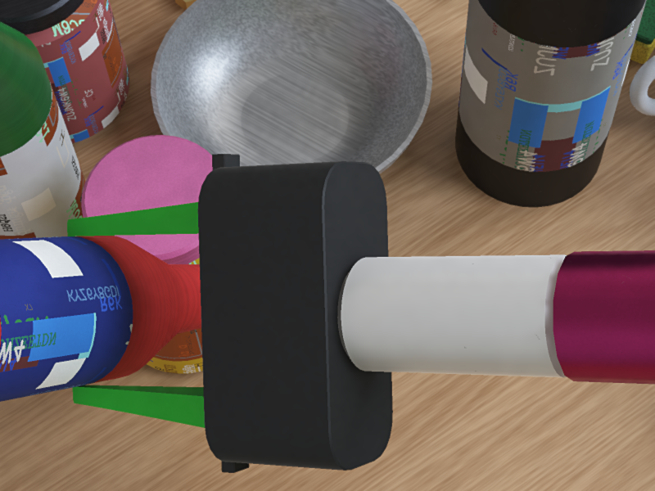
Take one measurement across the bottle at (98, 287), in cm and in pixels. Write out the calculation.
True size ≈ 5.8 cm
Endpoints: (97, 235), (101, 381)
Size in the image = √((101 − 97)² + (381 − 235)²) = 146 px
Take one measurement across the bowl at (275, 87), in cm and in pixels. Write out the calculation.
True size ≈ 16.2 cm
Endpoints: (151, 87), (431, 87)
Size in the image = 431 − 151 = 280 px
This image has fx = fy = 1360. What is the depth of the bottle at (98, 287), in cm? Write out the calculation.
Depth = focal length × true size ÷ size in the image = 1360 × 5.8 ÷ 146 = 54.0 cm
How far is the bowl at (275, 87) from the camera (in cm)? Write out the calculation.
Depth = focal length × true size ÷ size in the image = 1360 × 16.2 ÷ 280 = 78.7 cm
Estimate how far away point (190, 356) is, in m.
0.725
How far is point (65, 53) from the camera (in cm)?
74.8
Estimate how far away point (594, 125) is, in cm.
73.3
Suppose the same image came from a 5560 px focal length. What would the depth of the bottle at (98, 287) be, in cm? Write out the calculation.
Depth = focal length × true size ÷ size in the image = 5560 × 5.8 ÷ 146 = 220.9 cm
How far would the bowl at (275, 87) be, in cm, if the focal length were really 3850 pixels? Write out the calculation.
Depth = focal length × true size ÷ size in the image = 3850 × 16.2 ÷ 280 = 222.8 cm
